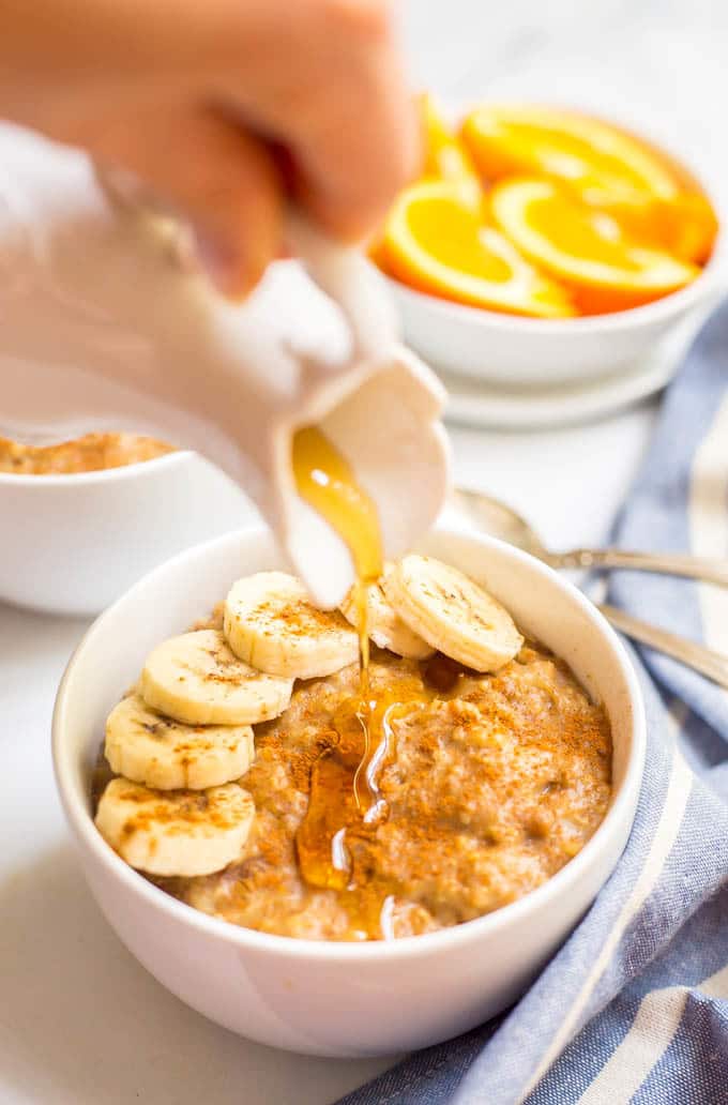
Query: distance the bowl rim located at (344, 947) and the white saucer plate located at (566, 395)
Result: 30.9 centimeters
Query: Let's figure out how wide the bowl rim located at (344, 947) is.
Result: 12.8 centimeters
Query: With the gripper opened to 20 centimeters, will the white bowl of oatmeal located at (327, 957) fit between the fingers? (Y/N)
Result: Y
